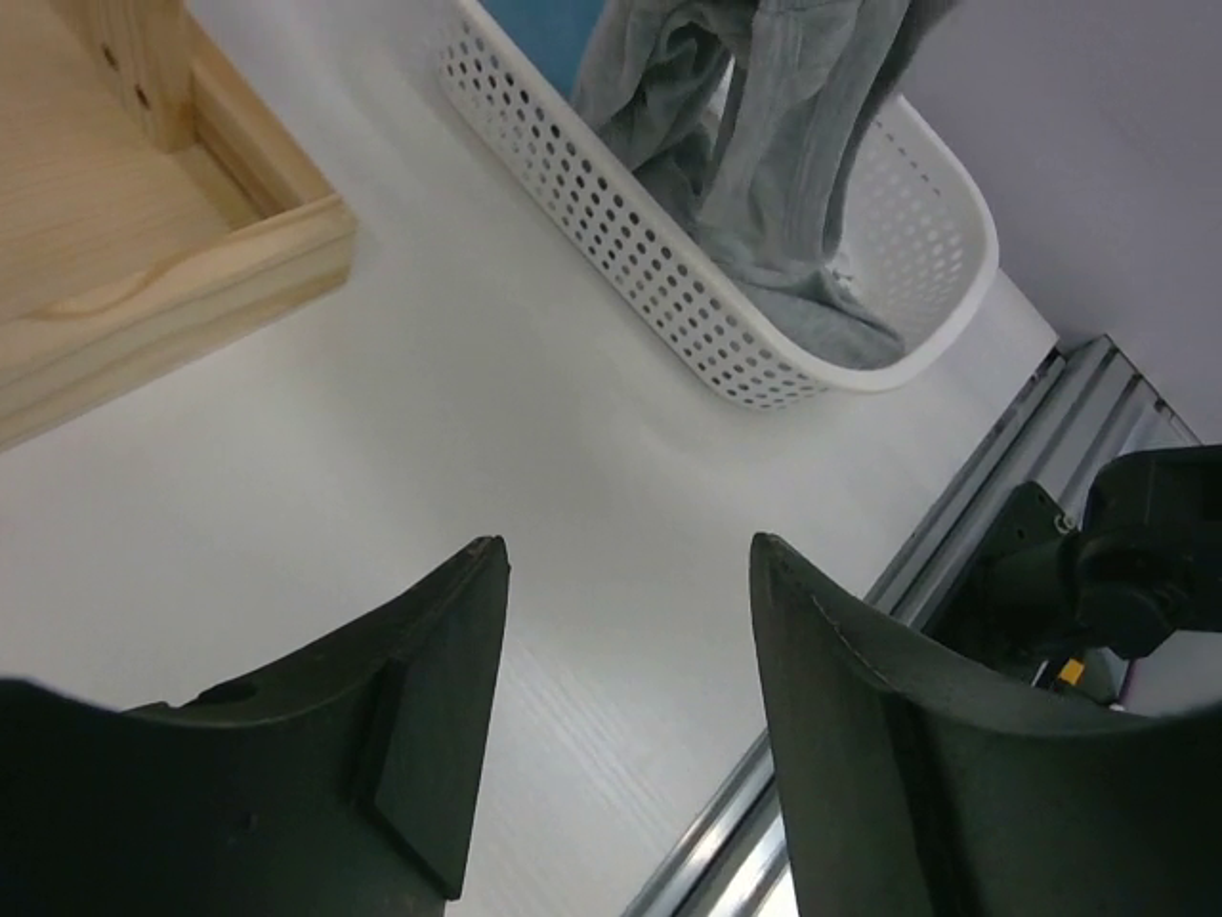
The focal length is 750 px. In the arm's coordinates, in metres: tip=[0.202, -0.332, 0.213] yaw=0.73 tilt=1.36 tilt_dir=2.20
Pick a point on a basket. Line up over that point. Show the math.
Basket: pixel (764, 335)
Where the gripper would land: (435, 703)
Gap right in the picture ≈ 0.116 m
Gap up in the picture ≈ 0.159 m
Picture right, in the arm's axes = (cos(yaw), sin(yaw)) = (cos(0.73), sin(0.73)) = (0.745, 0.667)
Picture up, in the arm's axes = (-sin(yaw), cos(yaw)) = (-0.667, 0.745)
Move = gap right × picture right + gap up × picture up = 0.116 × (0.745, 0.667) + 0.159 × (-0.667, 0.745) = (-0.020, 0.196) m
Goal = tip + move = (0.202, -0.332) + (-0.020, 0.196) = (0.182, -0.136) m
Distance to move = √((-0.020)² + 0.196²) = 0.197 m
Lined up already (within 0.02 m)? 0.197 ≥ 0.02, so no
